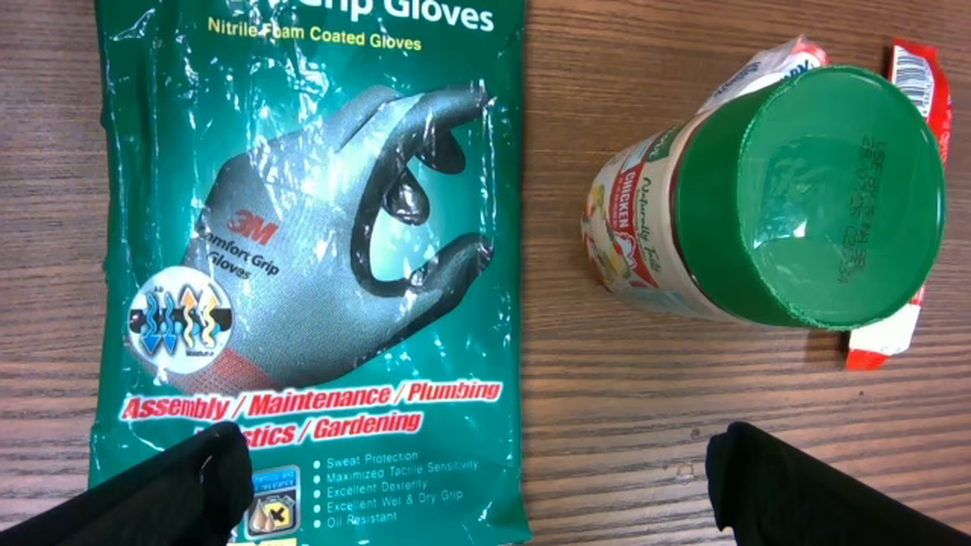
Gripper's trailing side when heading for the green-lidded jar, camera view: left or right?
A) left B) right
A
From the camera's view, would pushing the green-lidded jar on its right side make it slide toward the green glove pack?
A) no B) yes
B
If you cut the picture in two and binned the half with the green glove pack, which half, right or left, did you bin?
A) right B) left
B
